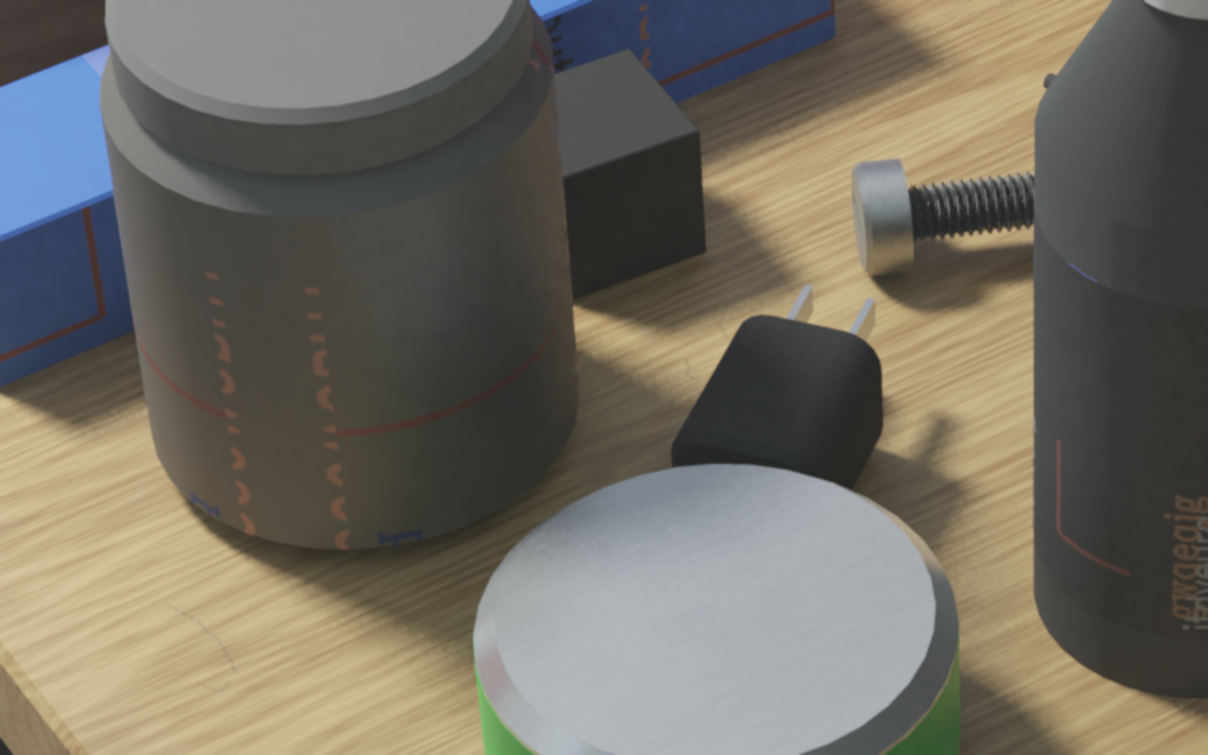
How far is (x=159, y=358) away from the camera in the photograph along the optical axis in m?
0.894

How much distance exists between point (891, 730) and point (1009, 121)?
0.214 meters

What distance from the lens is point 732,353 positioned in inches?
35.53

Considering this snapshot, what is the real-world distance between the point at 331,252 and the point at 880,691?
0.126m

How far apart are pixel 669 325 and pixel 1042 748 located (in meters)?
0.138

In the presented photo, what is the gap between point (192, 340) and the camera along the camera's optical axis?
879 millimetres

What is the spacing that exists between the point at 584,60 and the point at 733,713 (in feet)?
0.681

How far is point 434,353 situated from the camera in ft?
2.868

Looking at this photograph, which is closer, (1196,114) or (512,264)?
(1196,114)

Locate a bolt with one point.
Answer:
[929, 211]

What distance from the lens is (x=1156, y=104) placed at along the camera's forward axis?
794 millimetres

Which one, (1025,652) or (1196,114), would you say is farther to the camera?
(1025,652)

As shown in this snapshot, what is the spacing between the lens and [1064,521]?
0.856 metres

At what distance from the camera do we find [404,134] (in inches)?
33.27

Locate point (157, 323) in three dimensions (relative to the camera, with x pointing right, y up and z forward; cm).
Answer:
(-8.2, 1.0, 88.7)

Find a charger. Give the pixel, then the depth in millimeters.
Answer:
[790,398], 890 millimeters

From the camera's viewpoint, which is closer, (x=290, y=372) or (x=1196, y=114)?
(x=1196, y=114)

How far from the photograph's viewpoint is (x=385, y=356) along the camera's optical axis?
34.28 inches

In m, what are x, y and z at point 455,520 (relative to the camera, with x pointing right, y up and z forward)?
(-0.028, -0.027, 0.901)
